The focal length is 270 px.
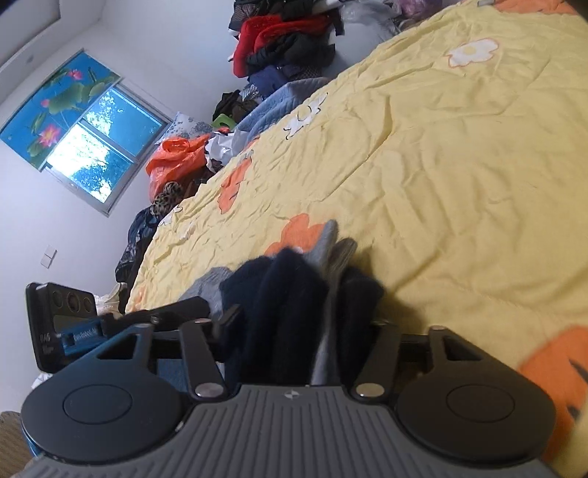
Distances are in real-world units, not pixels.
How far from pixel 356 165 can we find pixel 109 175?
247.7cm

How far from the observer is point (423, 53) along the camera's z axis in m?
0.238

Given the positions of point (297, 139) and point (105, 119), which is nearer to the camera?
point (297, 139)

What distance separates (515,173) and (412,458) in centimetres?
14.2

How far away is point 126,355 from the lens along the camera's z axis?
7.2 cm

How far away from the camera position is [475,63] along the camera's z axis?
0.163m

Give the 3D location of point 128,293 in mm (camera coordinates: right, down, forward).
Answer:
(-549, 162, 804)

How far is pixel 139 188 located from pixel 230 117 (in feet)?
3.589

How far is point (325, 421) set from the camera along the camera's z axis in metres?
0.047

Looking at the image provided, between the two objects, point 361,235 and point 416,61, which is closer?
point 361,235

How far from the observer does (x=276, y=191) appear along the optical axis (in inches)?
13.46

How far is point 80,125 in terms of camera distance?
1.769m

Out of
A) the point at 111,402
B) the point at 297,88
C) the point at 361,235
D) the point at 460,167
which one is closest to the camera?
the point at 111,402

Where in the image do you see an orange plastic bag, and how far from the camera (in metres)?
(176,154), 0.951 metres

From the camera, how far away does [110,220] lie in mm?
1960

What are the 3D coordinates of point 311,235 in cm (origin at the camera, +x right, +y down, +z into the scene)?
(1.7, -0.8, 21.9)

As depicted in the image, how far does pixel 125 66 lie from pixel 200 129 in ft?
4.180

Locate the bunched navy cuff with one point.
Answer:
(286, 294)

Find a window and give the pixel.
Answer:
(91,154)

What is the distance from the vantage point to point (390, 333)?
8.6cm
